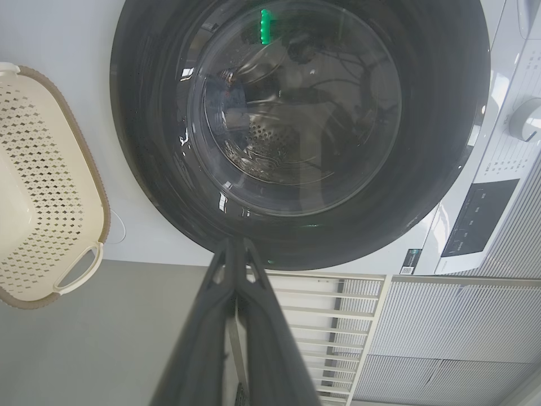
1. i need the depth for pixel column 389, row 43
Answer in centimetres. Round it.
34cm
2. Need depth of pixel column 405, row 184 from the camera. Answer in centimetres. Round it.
39cm
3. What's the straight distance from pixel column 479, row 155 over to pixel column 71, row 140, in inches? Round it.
23in
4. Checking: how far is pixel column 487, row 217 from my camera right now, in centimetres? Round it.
45cm
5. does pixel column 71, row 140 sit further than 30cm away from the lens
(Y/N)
Y
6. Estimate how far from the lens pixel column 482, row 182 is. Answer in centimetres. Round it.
41cm
